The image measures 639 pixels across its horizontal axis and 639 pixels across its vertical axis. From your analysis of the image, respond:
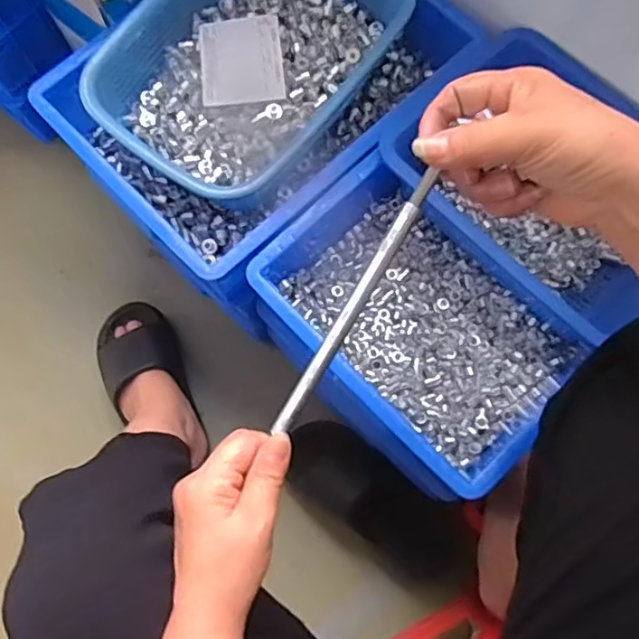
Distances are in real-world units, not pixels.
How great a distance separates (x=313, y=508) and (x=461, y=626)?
0.22 meters

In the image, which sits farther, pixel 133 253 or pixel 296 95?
pixel 133 253

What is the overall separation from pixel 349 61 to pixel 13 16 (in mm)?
475

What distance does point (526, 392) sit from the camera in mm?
616

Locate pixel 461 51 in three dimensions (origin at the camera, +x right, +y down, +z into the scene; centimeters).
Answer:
(15.9, -30.0, 68.6)

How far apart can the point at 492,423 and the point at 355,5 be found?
0.51 meters

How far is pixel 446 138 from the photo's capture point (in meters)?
0.33

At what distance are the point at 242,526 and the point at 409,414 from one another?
285mm

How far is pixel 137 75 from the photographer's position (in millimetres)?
687

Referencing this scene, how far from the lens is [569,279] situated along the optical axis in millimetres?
654

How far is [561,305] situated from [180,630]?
16.15 inches

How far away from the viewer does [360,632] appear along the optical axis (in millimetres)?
862

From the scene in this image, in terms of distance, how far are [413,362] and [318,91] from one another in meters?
0.32

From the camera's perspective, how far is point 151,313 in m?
0.86

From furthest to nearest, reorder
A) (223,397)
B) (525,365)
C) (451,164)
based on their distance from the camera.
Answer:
(223,397) → (525,365) → (451,164)

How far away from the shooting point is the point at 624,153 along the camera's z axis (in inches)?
12.22

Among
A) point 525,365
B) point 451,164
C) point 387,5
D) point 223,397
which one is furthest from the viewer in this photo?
point 223,397

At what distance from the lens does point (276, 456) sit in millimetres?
390

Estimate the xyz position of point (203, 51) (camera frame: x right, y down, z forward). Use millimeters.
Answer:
(-130, -301, 684)

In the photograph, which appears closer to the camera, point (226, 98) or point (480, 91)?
point (480, 91)

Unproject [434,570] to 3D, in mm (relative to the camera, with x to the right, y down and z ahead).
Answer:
(134, 295, 716)

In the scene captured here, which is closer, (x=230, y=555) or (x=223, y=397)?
(x=230, y=555)

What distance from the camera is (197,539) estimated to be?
367mm
